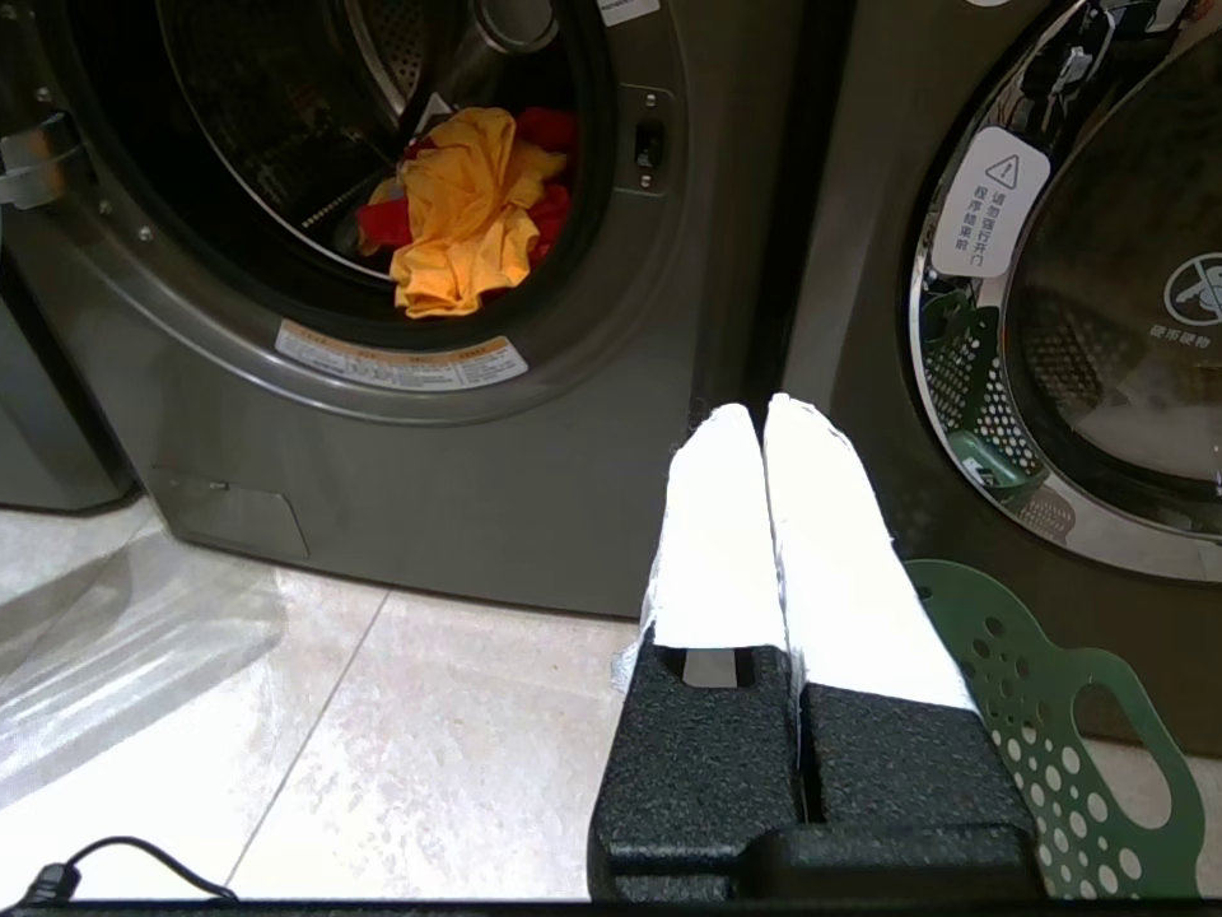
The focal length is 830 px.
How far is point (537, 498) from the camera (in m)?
0.840
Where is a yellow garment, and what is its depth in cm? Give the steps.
Position in the image: (470, 180)
Endpoints: (434, 315), (501, 109)
Size in the image = sqrt((501 - 434)^2 + (315 - 109)^2) = 217 px
Real size ≈ 20.2 cm
Depth = focal length * real size / size in the image = 830 * 20.2 / 217 = 77.3 cm
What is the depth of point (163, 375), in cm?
79.9
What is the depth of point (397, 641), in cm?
94.0
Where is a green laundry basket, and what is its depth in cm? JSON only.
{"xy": [1110, 857], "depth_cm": 57.6}
